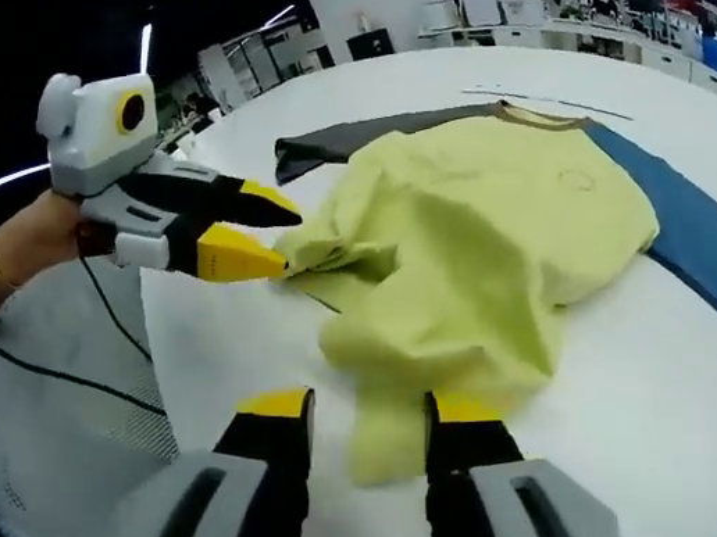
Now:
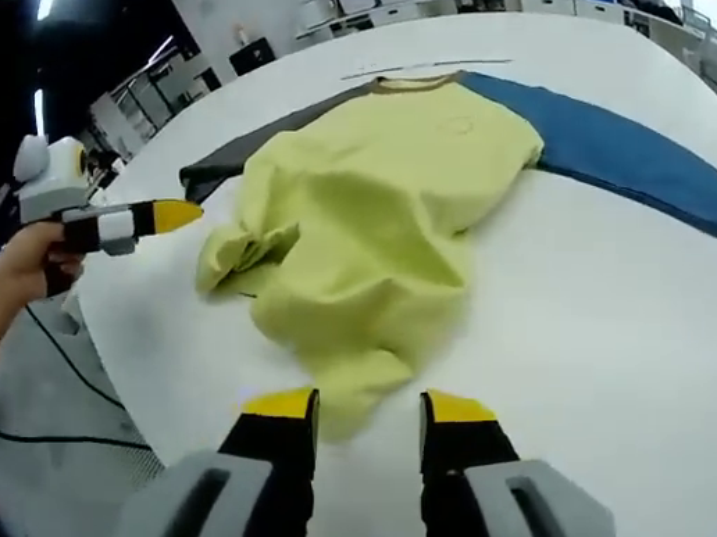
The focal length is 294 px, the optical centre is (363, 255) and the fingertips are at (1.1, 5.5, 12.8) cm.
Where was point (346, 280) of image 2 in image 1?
[435, 334]
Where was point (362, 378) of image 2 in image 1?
[413, 436]
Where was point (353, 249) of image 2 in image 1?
[451, 296]
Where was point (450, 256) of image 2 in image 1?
[548, 335]
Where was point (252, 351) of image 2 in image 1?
[306, 365]
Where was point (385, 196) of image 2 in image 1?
[495, 242]
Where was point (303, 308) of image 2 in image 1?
[381, 352]
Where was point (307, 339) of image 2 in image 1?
[372, 381]
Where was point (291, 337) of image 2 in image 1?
[354, 374]
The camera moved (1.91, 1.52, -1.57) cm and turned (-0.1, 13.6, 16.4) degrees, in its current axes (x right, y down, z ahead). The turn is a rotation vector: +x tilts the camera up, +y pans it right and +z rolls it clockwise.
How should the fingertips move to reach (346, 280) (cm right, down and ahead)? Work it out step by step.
Same point in image 1: (435, 334)
Lens distortion: too large to triangulate
Depth ≈ 14.5 cm
Right of the camera = (x - centre x) · depth / focal length = (346 - 363) · 14.5 / 294 = -0.8 cm
Down from the camera = (y - centre y) · depth / focal length = (280 - 255) · 14.5 / 294 = 1.2 cm
From the fingertips = (right, down, depth) - fingertips = (-0.8, 1.2, 14.5) - (1.1, 5.5, 12.8) = (-1.9, -4.3, 1.7) cm
Would closing now pinch that exact spot? no
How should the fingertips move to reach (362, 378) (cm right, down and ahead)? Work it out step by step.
Same point in image 1: (413, 436)
Lens distortion: too large to triangulate
Depth ≈ 12.9 cm
Right of the camera ≈ -0.1 cm
Down from the camera ≈ 5.8 cm
From the fingertips = (right, down, depth) - fingertips = (-0.1, 5.8, 12.9) - (1.1, 5.5, 12.8) = (-1.2, 0.3, 0.1) cm
Would closing now pinch that exact spot? yes
